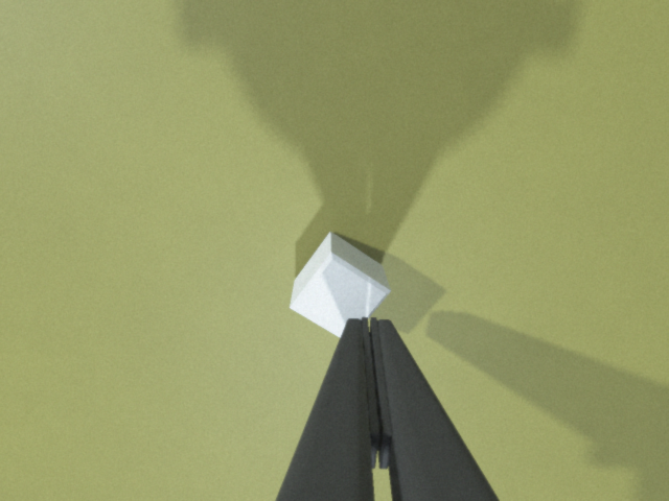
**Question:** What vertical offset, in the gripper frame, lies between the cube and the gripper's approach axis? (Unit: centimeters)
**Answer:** Up: 1.2 cm.

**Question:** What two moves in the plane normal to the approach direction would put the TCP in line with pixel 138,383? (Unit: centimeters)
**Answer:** Left: 8.2 cm and down: 3.9 cm.

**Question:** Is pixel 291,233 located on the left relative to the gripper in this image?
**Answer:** Yes.

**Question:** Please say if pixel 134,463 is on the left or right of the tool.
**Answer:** Left.

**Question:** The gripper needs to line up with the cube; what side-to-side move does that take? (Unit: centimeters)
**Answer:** Left: 0.8 cm.

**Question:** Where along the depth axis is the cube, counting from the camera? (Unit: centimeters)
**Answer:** 11.0 cm.

